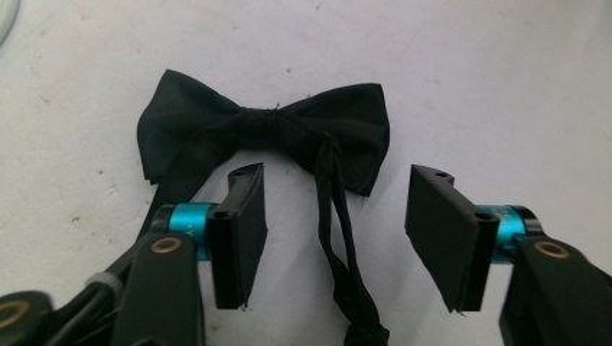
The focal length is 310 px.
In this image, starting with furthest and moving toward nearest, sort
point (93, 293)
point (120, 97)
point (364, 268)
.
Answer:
point (120, 97)
point (364, 268)
point (93, 293)

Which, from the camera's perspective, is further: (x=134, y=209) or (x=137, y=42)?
(x=137, y=42)

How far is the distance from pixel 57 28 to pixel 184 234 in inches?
6.11

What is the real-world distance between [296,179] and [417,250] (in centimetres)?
5.7

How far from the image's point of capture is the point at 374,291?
119 mm

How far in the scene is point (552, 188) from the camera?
135 millimetres

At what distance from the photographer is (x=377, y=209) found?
0.129 metres

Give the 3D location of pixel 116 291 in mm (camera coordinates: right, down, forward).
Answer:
(-39, 24, 63)

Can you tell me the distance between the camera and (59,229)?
0.403ft

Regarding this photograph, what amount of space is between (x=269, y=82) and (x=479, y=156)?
10.1cm

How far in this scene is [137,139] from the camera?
0.125 m

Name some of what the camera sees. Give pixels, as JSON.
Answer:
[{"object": "black bow tie", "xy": [263, 130]}]

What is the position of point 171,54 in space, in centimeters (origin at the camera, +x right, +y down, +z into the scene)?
(-6.6, -5.8, 15.2)

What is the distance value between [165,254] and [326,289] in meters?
0.072

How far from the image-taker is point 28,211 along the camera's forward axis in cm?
12.5

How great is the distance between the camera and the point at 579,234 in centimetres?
12.8

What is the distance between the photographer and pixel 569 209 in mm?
132
